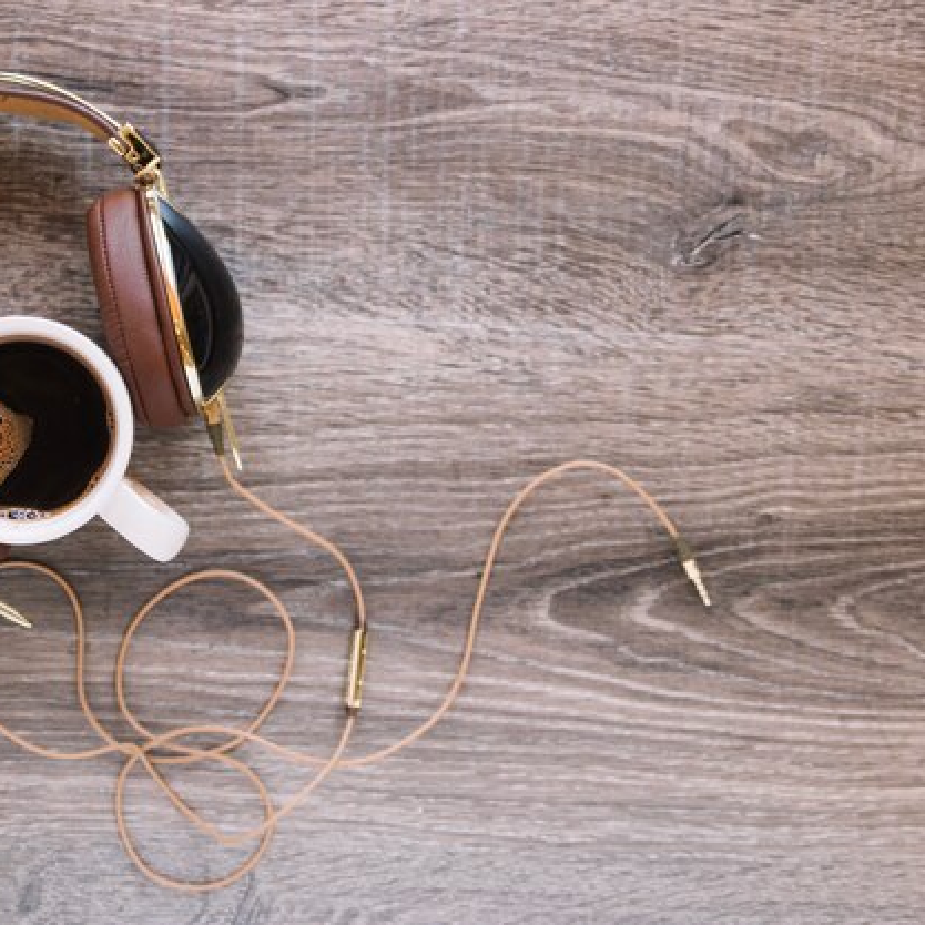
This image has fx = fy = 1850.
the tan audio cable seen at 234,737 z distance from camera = 67.4 centimeters
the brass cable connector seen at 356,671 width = 0.6 centimeters
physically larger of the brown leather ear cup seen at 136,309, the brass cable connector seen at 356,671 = The brown leather ear cup
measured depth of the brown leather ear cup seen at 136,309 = 60.4 centimeters
